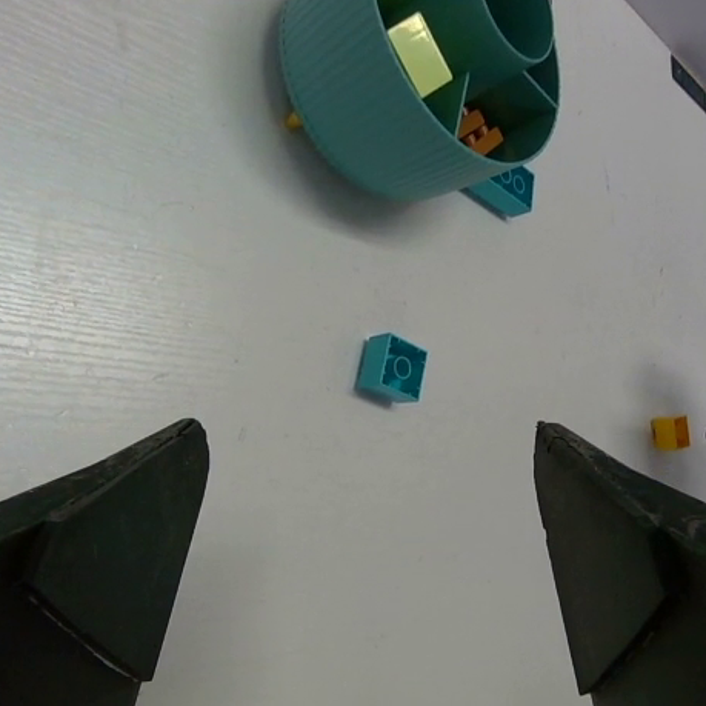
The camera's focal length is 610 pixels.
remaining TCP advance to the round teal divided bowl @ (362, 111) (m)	0.197
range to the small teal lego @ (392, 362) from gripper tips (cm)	19.9
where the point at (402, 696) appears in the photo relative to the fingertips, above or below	below
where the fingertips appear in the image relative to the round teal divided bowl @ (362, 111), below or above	below
